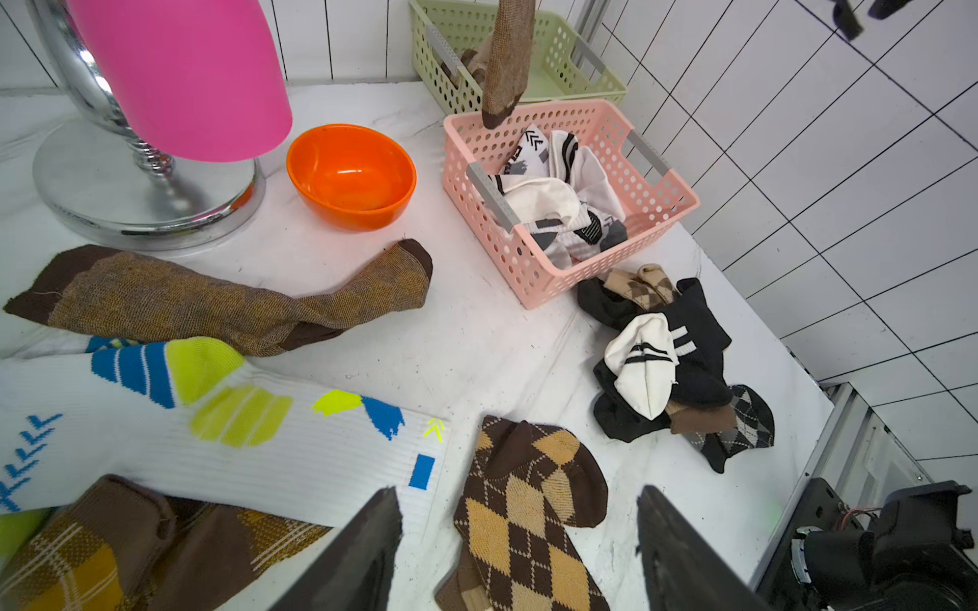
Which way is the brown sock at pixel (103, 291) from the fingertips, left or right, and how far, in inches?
left 10.4 in
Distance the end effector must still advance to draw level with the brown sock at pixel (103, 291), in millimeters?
144 mm
